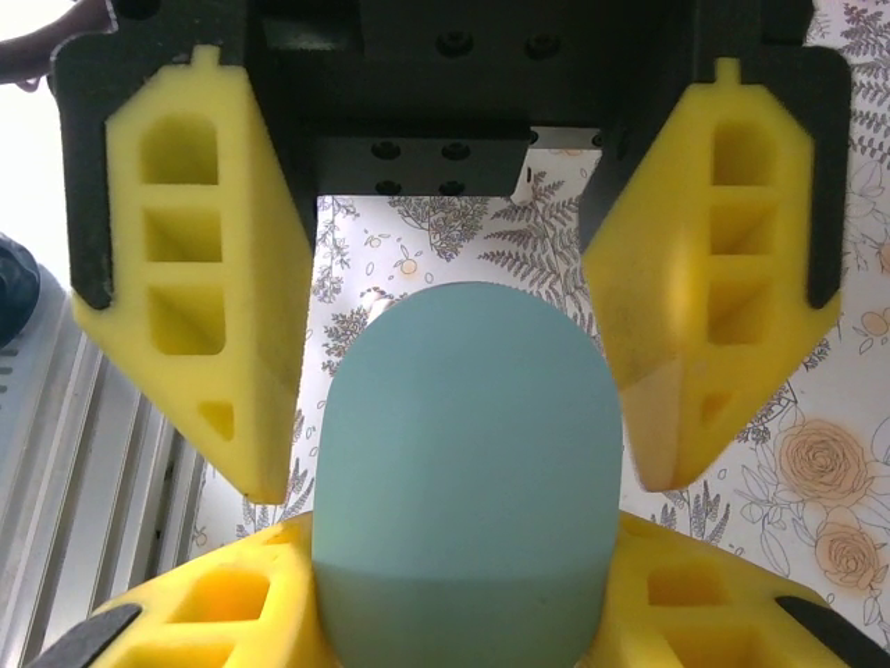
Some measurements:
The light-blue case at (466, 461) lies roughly 3 centimeters from the fingertips.
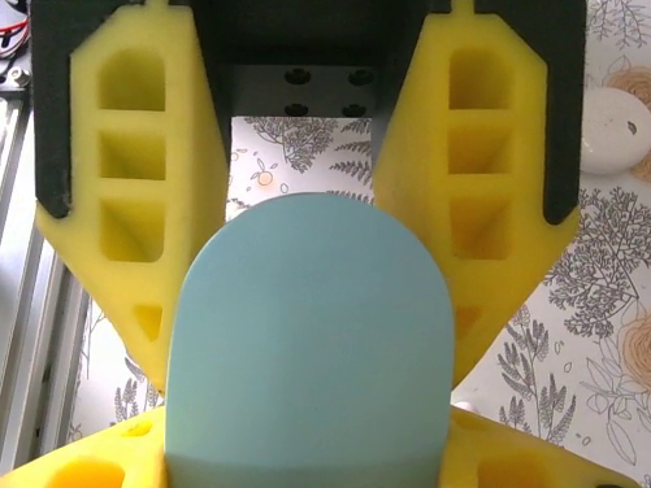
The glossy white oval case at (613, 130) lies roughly 26 centimeters from the fingertips.
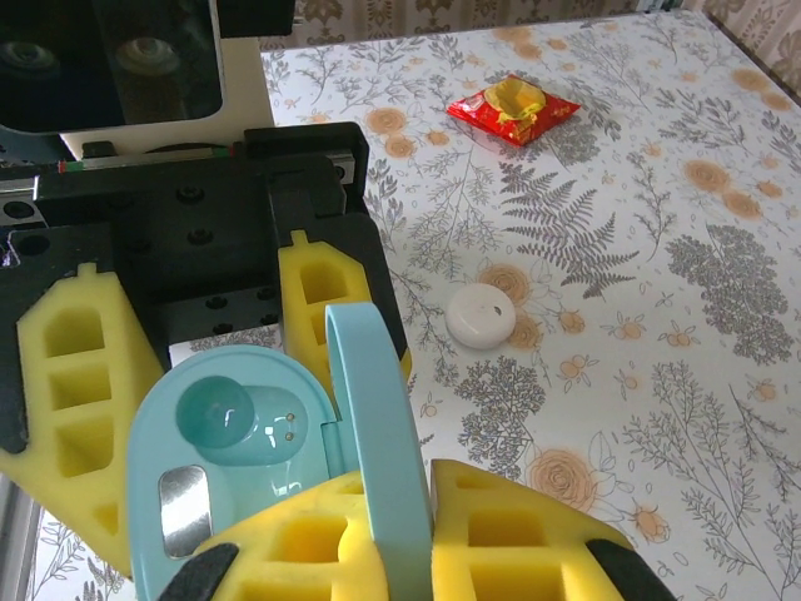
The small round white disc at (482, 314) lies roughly 25 centimeters from the fingertips.
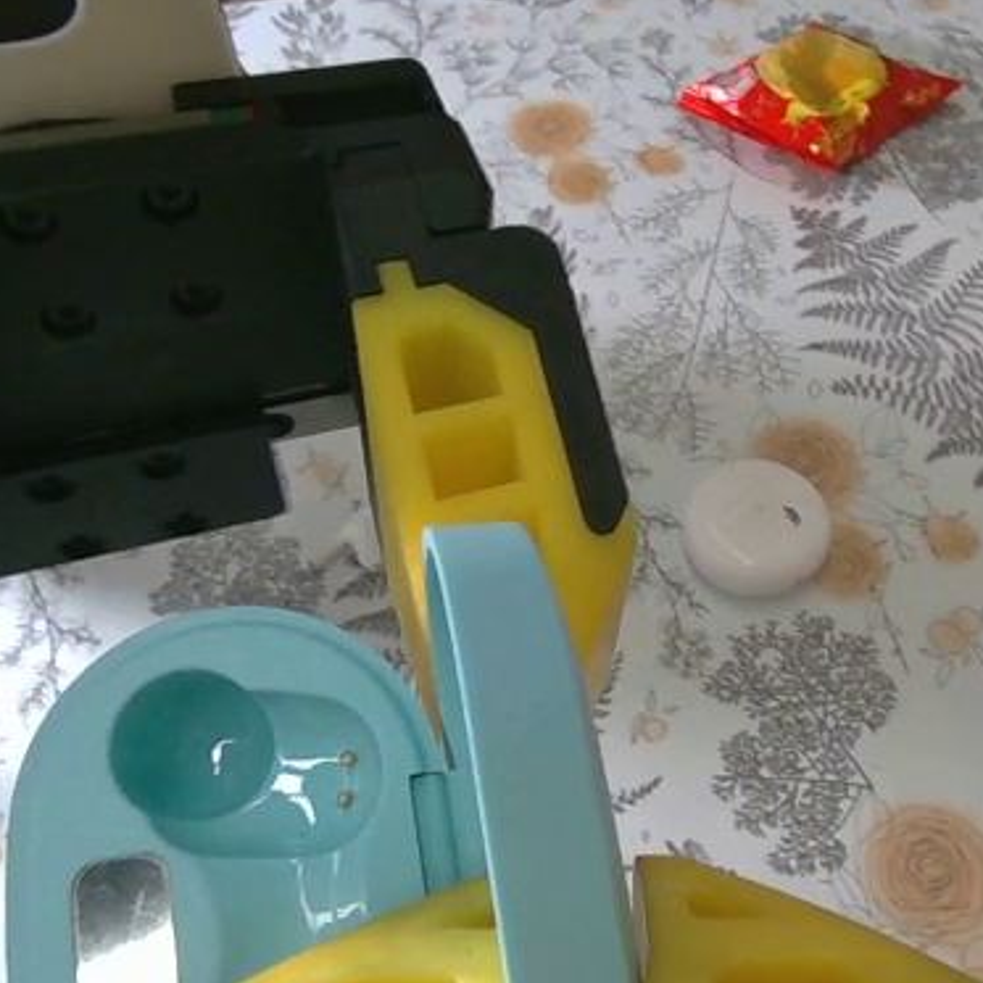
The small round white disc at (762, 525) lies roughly 25 centimeters from the fingertips.
